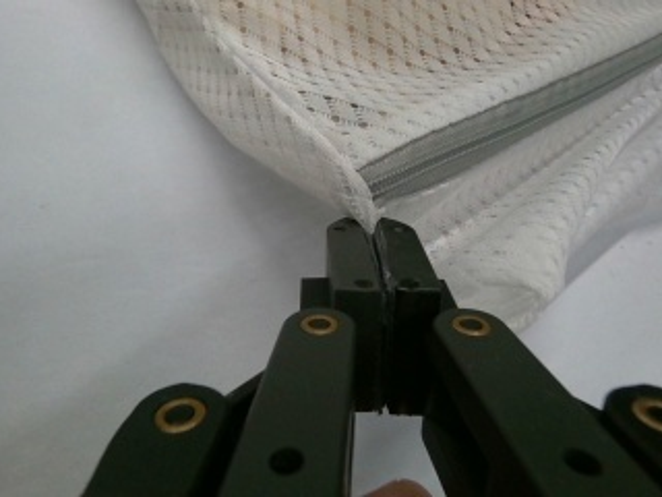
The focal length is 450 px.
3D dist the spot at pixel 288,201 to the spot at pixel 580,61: 128 mm
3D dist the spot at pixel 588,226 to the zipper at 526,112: 45 mm
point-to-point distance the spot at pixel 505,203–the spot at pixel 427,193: 25 mm
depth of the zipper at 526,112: 159 mm
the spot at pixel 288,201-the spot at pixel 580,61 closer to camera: the spot at pixel 288,201
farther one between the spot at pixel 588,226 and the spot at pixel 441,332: the spot at pixel 588,226
